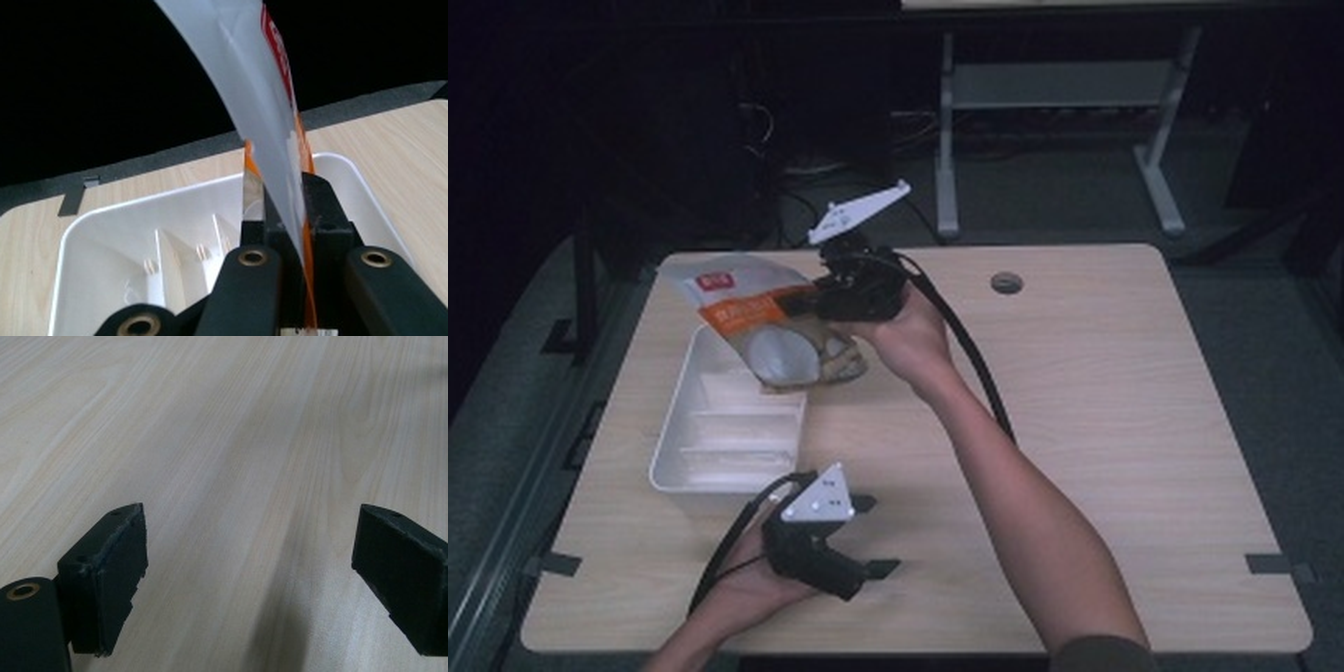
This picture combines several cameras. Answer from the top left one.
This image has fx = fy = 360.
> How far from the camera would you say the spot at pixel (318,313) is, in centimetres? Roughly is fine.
8 centimetres
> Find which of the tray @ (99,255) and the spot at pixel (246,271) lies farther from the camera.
the tray @ (99,255)
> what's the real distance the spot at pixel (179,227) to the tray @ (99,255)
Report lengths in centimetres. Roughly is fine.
7 centimetres
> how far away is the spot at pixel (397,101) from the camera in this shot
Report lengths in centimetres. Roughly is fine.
123 centimetres
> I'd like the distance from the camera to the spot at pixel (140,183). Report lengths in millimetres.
440 millimetres
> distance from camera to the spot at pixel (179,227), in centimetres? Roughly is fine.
32 centimetres
